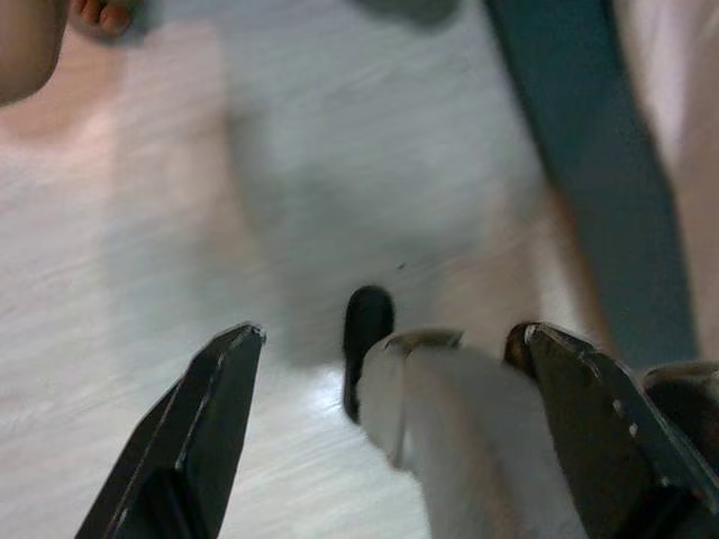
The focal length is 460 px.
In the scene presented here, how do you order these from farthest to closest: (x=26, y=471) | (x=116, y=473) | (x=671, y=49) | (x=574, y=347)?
(x=26, y=471) > (x=671, y=49) > (x=574, y=347) > (x=116, y=473)

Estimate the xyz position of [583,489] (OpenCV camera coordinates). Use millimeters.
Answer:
(41, 41, 83)

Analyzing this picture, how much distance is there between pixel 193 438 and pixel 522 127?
711 millimetres

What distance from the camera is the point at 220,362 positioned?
0.283 feet

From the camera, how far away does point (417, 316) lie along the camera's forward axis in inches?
25.30

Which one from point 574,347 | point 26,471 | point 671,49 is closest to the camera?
point 574,347

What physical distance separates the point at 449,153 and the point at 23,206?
1.902 ft

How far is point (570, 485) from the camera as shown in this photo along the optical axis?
89 millimetres

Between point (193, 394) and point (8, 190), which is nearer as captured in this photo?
point (193, 394)

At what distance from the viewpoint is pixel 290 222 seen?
0.627 meters

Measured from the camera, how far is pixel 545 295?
68.1 centimetres

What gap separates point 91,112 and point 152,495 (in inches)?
26.68

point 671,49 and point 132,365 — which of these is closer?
point 671,49

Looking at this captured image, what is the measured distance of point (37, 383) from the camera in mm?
584

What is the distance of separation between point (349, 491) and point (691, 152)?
22.02 inches

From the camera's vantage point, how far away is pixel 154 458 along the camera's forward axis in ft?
0.221

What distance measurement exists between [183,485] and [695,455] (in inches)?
3.10

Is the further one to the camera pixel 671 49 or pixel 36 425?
pixel 36 425

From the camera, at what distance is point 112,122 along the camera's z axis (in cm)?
60.8

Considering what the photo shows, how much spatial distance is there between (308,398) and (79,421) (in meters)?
0.297

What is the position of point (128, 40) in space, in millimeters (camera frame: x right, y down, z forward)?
(-319, -310, 618)

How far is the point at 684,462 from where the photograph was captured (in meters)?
0.068

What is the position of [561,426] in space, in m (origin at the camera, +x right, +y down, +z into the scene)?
(0.041, 0.033, 0.094)
